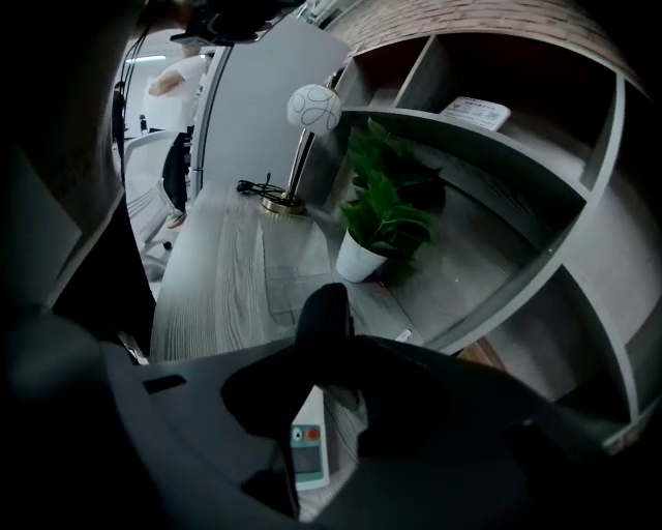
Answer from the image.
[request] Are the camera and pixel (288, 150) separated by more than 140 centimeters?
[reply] No.
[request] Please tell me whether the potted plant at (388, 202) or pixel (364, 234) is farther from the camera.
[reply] Pixel (364, 234).
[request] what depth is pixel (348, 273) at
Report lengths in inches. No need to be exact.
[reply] 14 inches.
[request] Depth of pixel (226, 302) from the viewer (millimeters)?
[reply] 197 millimeters.
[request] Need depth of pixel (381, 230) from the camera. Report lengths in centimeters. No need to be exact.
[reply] 28 centimeters.
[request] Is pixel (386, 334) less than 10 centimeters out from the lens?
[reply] No.
